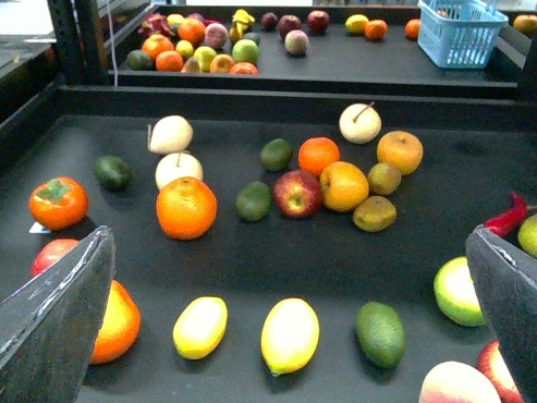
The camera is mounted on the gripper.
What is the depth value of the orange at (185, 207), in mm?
660mm

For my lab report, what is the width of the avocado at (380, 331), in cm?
5.7cm

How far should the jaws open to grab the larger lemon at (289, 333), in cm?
6.9cm

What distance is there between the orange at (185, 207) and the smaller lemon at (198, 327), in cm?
19.6cm

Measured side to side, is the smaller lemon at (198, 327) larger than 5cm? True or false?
true

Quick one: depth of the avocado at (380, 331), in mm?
506mm

